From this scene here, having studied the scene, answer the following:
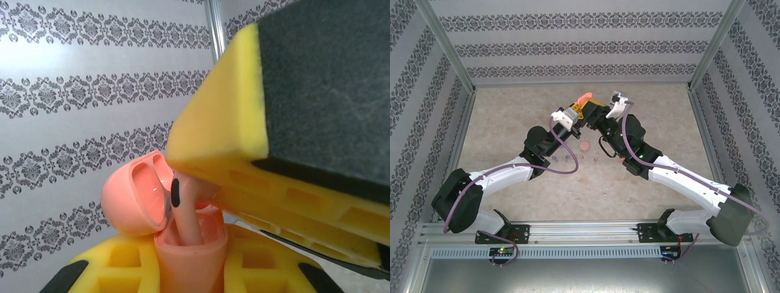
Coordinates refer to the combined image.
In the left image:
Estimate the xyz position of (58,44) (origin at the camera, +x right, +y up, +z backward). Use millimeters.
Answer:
(-269, 211, -481)

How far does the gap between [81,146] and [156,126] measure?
0.648ft

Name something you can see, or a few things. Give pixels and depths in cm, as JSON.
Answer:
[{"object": "orange charging case", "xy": [190, 263], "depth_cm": 5.9}, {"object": "earbud stem", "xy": [186, 222], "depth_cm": 6.7}]

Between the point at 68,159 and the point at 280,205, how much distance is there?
0.52 meters

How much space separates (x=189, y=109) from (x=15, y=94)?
497mm

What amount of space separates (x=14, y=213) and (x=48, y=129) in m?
0.16

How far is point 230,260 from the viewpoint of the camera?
0.06m

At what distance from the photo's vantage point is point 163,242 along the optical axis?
6.4 centimetres

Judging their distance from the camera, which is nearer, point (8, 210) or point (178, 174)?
point (178, 174)

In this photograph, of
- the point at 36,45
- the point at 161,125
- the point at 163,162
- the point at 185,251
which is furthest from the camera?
the point at 161,125

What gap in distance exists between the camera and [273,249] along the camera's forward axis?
69 millimetres

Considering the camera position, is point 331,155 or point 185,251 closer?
point 331,155

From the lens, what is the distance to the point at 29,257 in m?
0.44

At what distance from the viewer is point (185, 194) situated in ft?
0.22

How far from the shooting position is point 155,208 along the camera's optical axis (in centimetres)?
7.4

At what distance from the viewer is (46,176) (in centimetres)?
46.6

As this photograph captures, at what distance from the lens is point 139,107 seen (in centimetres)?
60.3

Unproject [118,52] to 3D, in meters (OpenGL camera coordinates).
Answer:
(-0.172, 0.229, -0.567)
